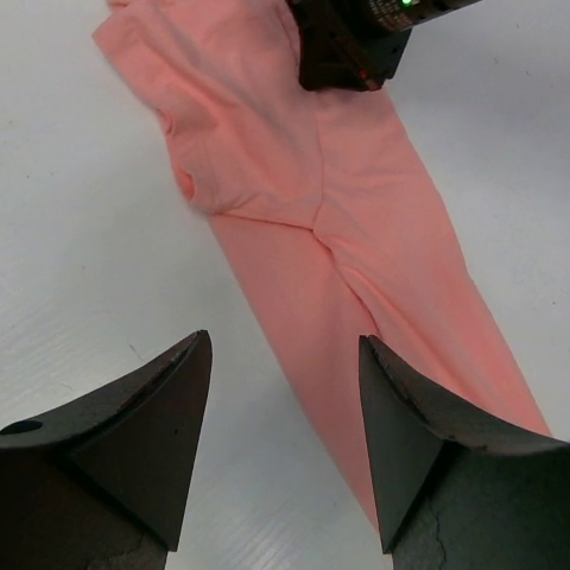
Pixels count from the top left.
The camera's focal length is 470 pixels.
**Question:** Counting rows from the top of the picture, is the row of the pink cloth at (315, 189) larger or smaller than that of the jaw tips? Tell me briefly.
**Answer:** The row number is smaller for the pink cloth at (315, 189).

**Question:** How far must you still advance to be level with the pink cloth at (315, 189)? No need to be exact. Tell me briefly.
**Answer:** Still 8 inches.

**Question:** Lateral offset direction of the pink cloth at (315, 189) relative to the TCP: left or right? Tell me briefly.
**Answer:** Right!

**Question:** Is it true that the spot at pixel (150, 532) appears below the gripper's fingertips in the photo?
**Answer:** Yes.

